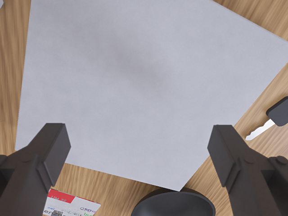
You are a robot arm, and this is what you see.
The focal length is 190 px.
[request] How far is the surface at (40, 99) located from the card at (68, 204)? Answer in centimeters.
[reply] 16.2 centimeters
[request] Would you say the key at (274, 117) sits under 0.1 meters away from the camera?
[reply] no
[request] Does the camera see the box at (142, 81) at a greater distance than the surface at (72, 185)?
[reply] no
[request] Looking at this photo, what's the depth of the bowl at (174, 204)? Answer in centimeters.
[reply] 23.2 centimeters
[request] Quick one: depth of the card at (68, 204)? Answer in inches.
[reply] 9.1 inches
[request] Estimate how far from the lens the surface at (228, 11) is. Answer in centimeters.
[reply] 10.4 centimeters
